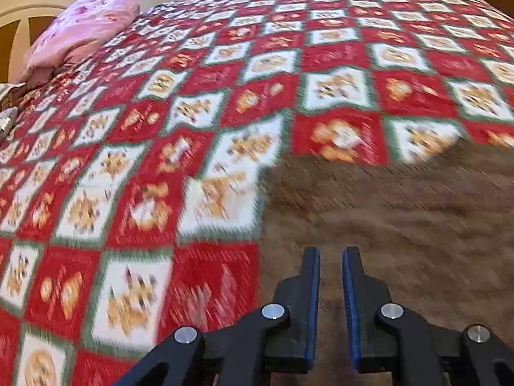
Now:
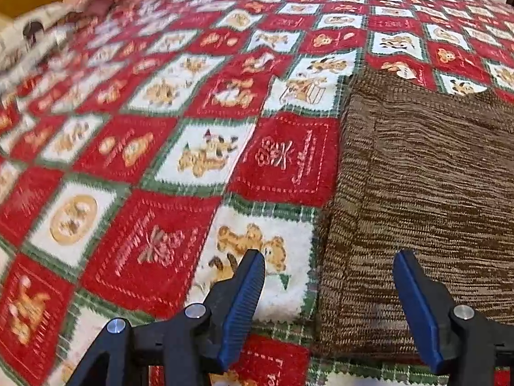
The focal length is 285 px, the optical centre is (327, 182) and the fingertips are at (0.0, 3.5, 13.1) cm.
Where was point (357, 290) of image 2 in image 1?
out of view
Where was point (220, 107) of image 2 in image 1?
[137, 232]
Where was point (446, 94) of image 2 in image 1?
[399, 167]
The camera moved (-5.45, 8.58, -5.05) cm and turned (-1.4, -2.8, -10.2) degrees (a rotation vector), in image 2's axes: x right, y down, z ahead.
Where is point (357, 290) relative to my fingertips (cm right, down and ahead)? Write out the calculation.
In image 1: out of view, so can't triangulate
Depth by eye ≈ 13.9 cm
Right of the camera ≈ 1.6 cm
Down from the camera ≈ 5.6 cm
From the fingertips = (right, down, depth) − fingertips = (1.6, 5.6, 13.9) − (0.0, 3.5, 13.1) = (1.6, 2.1, 0.8) cm
Between the fingers? no
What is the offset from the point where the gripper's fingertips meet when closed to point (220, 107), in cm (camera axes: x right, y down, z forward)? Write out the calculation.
In image 1: (137, 232)
Lens distortion: too large to triangulate
Depth by eye ≈ 27.0 cm
Right of the camera ≈ -11.0 cm
Down from the camera ≈ -7.6 cm
From the fingertips = (right, down, depth) − fingertips = (-11.0, -7.6, 27.0) − (0.0, 3.5, 13.1) = (-11.0, -11.1, 13.9) cm
Between the fingers? no
